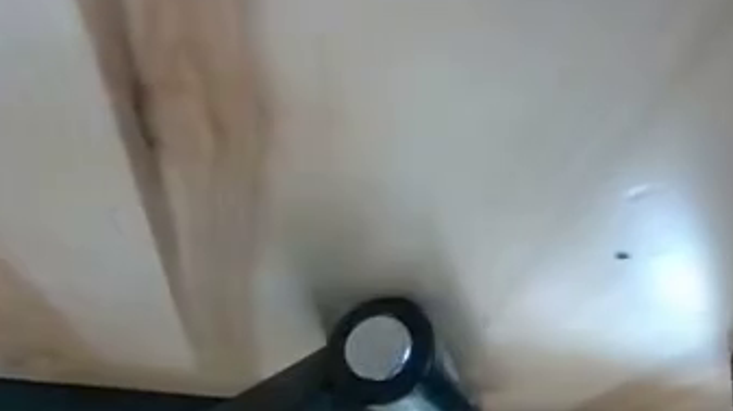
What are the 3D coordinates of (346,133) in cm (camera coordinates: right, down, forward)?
(-0.1, -0.7, 6.9)

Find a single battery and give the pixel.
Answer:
(407, 381)

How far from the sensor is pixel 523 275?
9.2 centimetres

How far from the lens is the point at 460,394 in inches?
4.37

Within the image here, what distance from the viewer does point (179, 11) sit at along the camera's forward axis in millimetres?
57

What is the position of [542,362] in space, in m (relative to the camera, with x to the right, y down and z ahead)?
(0.032, 0.028, 0.121)

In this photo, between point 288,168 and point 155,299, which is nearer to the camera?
point 288,168

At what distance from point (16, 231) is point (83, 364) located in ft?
0.179

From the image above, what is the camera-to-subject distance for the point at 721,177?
0.068 metres

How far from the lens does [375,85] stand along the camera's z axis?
0.062 metres

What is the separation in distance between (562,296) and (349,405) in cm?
3.4

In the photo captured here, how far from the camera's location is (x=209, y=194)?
0.081 metres

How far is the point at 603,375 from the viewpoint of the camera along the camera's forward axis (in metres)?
0.125

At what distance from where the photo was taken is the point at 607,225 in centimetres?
7.8

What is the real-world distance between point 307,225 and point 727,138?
47mm

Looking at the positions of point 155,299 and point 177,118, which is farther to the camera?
point 155,299

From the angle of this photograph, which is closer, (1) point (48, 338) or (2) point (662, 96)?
(2) point (662, 96)
